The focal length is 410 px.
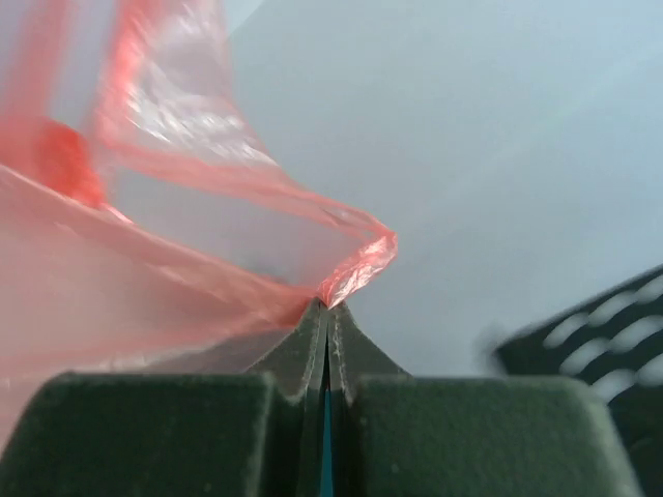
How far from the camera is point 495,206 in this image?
0.47 m

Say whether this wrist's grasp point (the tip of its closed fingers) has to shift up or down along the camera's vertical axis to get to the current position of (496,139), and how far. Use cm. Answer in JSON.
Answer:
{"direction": "up", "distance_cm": 15.1}

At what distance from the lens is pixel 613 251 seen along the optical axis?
42.0cm

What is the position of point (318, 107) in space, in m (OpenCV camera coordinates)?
(-0.018, -0.199, 0.555)

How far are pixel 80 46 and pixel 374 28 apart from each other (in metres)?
0.39

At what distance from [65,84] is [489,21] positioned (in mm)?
548

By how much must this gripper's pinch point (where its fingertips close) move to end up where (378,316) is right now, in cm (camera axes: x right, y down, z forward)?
(6.1, 6.1, 36.6)

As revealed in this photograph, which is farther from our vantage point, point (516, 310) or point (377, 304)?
point (377, 304)

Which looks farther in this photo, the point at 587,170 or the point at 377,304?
the point at 377,304

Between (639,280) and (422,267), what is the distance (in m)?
0.22

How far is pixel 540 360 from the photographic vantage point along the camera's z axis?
36.5 centimetres

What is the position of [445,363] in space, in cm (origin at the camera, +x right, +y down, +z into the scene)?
(13.5, 13.2, 48.2)

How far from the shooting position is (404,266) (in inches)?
19.87

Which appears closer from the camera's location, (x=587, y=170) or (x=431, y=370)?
(x=587, y=170)

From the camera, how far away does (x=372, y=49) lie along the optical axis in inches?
20.76

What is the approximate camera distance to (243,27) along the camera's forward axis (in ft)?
1.98

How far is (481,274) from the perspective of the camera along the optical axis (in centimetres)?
47.0

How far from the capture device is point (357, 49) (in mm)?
535

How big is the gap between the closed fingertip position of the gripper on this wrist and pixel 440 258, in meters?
0.36

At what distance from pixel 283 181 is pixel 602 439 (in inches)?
22.13

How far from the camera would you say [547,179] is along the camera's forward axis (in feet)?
1.46

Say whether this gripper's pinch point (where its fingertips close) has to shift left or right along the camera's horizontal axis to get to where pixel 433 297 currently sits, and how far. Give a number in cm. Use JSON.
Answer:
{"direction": "right", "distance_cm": 12.4}

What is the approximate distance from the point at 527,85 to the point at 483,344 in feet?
0.98

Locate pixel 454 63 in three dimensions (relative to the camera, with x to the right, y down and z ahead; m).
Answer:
(0.148, -0.229, 0.488)

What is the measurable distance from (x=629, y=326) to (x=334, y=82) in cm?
43.6
